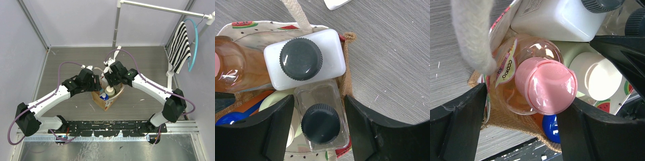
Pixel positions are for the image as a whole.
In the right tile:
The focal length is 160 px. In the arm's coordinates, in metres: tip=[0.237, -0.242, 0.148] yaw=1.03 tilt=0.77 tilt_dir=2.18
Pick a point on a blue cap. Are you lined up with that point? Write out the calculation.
Blue cap: pixel (548, 128)
Spot straight below the gripper: (491, 64)
Gap right in the image ≈ 0.037 m
Gap up in the image ≈ -0.055 m
Image right, in the arm's axes = (cos(yaw), sin(yaw)) = (cos(1.03), sin(1.03)) = (0.515, 0.857)
Image up, in the arm's axes = (-sin(yaw), cos(yaw)) = (-0.857, 0.515)
Move = gap right * image right + gap up * image up = 0.037 * (0.515, 0.857) + (-0.055) * (-0.857, 0.515) = (0.066, 0.003) m
New position = tip + move = (0.237, -0.242) + (0.066, 0.003) = (0.303, -0.239) m
Length of the move = sqrt(0.066^2 + 0.003^2) = 0.066 m
Lined up (within 0.02 m)? 0.066 >= 0.02, so no
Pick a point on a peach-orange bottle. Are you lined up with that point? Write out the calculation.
Peach-orange bottle: pixel (512, 62)
Spot straight below the gripper: (491, 64)
Gap right in the image ≈ -0.016 m, ignoring height (the point only appears right of the landing spot because of the viewpoint)
Gap up in the image ≈ 0.028 m
Image right, in the arm's axes = (cos(yaw), sin(yaw)) = (cos(1.03), sin(1.03)) = (0.515, 0.857)
Image up, in the arm's axes = (-sin(yaw), cos(yaw)) = (-0.857, 0.515)
Move = gap right * image right + gap up * image up = -0.016 * (0.515, 0.857) + 0.028 * (-0.857, 0.515) = (-0.032, 0.001) m
New position = tip + move = (0.237, -0.242) + (-0.032, 0.001) = (0.205, -0.241) m
Length of the move = sqrt((-0.032)^2 + 0.001^2) = 0.032 m
Lined up (within 0.02 m)? 0.032 >= 0.02, so no
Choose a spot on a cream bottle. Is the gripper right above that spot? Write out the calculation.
Cream bottle: pixel (599, 77)
Spot straight below the gripper: (491, 64)
Gap right in the image ≈ 0.078 m
Gap up in the image ≈ 0.007 m, ignoring height (the point only appears below the landing spot because of the viewpoint)
Image right, in the arm's axes = (cos(yaw), sin(yaw)) = (cos(1.03), sin(1.03)) = (0.515, 0.857)
Image up, in the arm's axes = (-sin(yaw), cos(yaw)) = (-0.857, 0.515)
Move = gap right * image right + gap up * image up = 0.078 * (0.515, 0.857) + 0.007 * (-0.857, 0.515) = (0.034, 0.070) m
New position = tip + move = (0.237, -0.242) + (0.034, 0.070) = (0.271, -0.172) m
Length of the move = sqrt(0.034^2 + 0.070^2) = 0.078 m
Lined up (within 0.02 m)? 0.078 >= 0.02, so no
